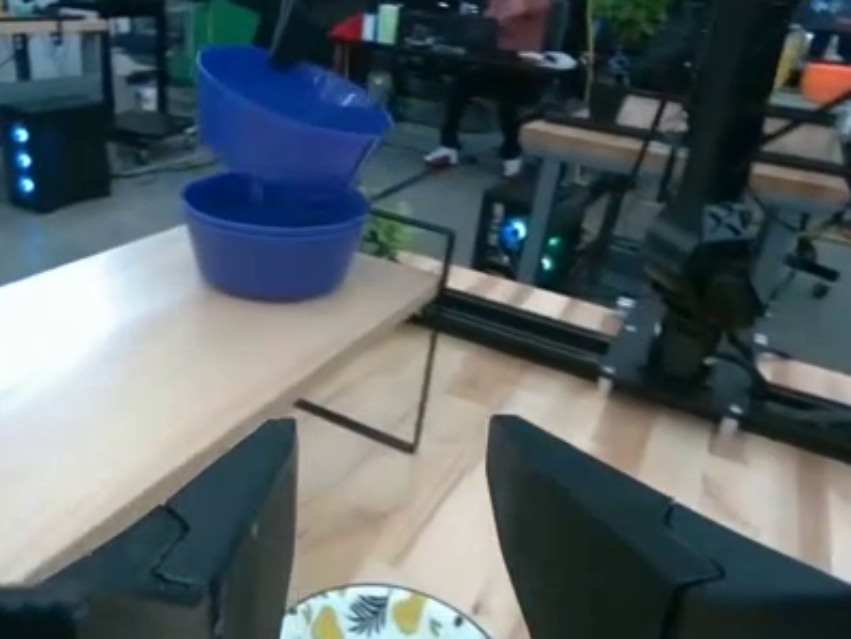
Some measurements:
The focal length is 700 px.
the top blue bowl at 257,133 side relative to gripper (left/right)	left
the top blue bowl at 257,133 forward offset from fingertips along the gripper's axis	30.9cm
